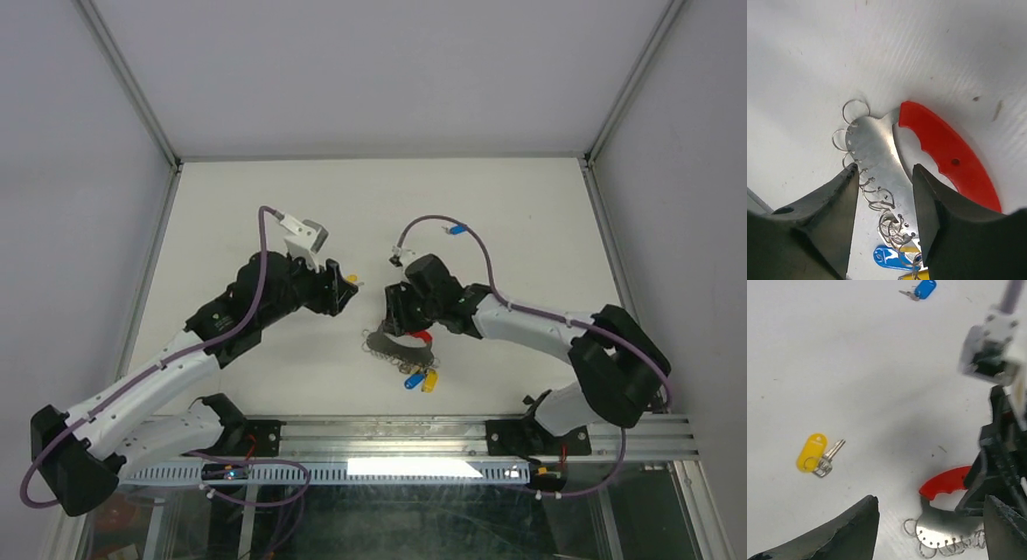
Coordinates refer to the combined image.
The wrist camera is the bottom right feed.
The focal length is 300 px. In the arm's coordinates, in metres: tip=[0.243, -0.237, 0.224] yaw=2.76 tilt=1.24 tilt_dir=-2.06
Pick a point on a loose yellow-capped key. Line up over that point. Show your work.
Loose yellow-capped key: pixel (812, 452)
Going straight down, the gripper lands at: (878, 540)
Error right in the picture ≈ -0.082 m
Error up in the picture ≈ 0.092 m
Picture right, in the arm's axes = (cos(yaw), sin(yaw)) = (cos(2.76), sin(2.76)) = (-0.928, 0.372)
Picture up, in the arm's axes = (-sin(yaw), cos(yaw)) = (-0.372, -0.928)
Move = error right × picture right + error up × picture up = -0.082 × (-0.928, 0.372) + 0.092 × (-0.372, -0.928) = (0.042, -0.116) m
New position = tip + move = (0.243, -0.237) + (0.042, -0.116) = (0.285, -0.353) m
Length of the move = √(0.042² + (-0.116)²) = 0.123 m
Lined up before moving (within 0.02 m)? 0.123 ≥ 0.02, so no
